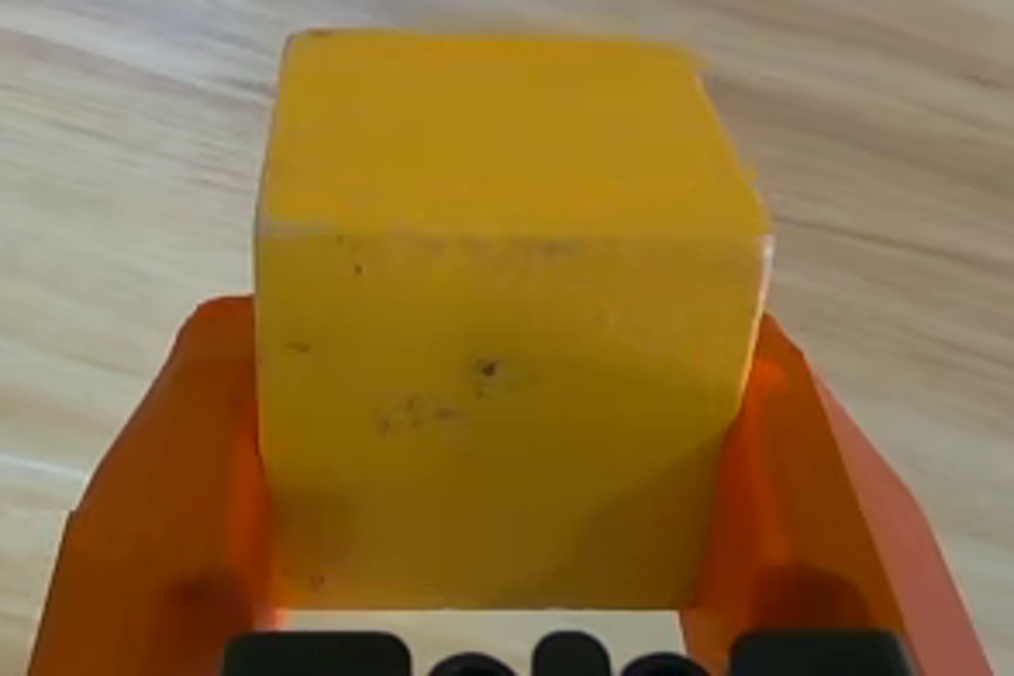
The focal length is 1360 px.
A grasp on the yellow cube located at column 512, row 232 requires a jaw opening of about 4 centimetres.
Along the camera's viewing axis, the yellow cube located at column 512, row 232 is 11 centimetres out.
